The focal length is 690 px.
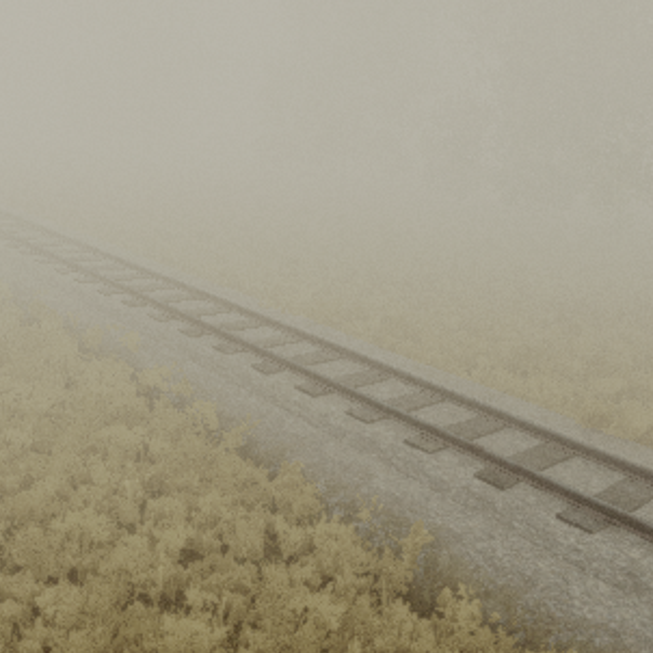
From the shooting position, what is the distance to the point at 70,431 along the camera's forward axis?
973 centimetres

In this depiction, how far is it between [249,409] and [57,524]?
14.7ft

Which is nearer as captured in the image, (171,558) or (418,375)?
(171,558)

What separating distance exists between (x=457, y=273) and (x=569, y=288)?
367 cm

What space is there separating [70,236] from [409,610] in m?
19.6

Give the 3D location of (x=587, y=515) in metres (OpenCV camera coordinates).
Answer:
(3.22, 2.42, 8.92)

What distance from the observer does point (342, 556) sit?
7.85 metres

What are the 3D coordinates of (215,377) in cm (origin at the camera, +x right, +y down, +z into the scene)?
(-209, 97, 1262)

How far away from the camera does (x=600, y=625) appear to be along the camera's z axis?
7.16 meters

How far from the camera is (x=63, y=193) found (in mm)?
34948

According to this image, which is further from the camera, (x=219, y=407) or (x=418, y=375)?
(x=418, y=375)

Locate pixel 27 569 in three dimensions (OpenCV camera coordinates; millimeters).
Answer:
(-3284, 2658, 6938)

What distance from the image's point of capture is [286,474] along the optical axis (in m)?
9.62

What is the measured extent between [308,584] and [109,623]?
235 cm

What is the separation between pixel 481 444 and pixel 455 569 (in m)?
3.14

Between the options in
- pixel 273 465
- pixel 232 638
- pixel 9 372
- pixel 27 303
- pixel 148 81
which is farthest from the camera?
pixel 148 81

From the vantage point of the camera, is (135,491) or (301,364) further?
(301,364)

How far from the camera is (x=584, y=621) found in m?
7.22

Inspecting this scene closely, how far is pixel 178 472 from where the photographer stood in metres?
9.48

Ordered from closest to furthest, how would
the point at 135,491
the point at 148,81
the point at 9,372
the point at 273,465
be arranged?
the point at 135,491, the point at 273,465, the point at 9,372, the point at 148,81
